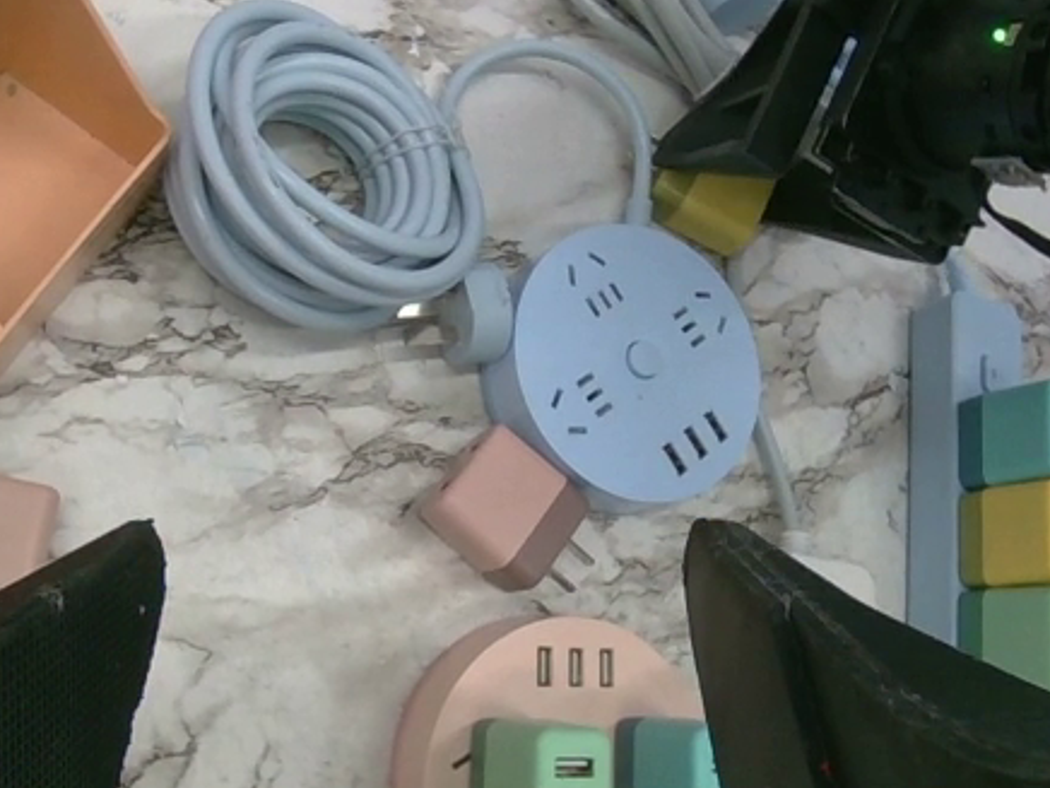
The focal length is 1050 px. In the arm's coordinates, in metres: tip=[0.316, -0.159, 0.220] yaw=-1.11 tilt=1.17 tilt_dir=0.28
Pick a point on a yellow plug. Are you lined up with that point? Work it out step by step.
Yellow plug: pixel (709, 206)
Spot straight below the gripper: (187, 625)
Offset right in the picture ≈ 0.189 m
Offset up in the picture ≈ 0.166 m
Picture right, in the arm's axes = (cos(yaw), sin(yaw)) = (cos(-1.11), sin(-1.11)) = (0.445, -0.896)
Picture up, in the arm's axes = (-sin(yaw), cos(yaw)) = (0.896, 0.445)
Move = offset right · picture right + offset up · picture up = 0.189 · (0.445, -0.896) + 0.166 · (0.896, 0.445) = (0.233, -0.095) m
Goal = tip + move = (0.316, -0.159) + (0.233, -0.095) = (0.549, -0.254) m
Distance to move = √(0.233² + (-0.095)²) = 0.252 m
Lined up (within 0.02 m)? 0.252 ≥ 0.02, so no
